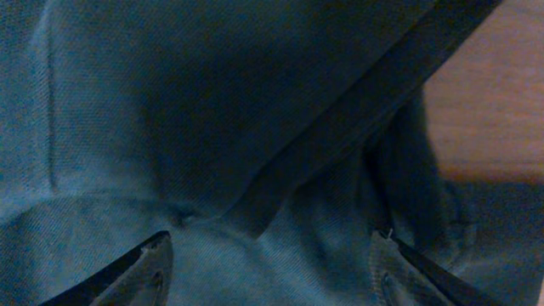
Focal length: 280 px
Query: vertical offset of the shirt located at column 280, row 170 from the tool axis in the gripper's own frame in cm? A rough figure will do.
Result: up 2
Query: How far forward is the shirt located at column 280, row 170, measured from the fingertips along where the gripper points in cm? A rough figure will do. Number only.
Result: 2
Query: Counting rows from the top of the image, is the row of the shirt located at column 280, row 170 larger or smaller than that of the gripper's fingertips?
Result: smaller
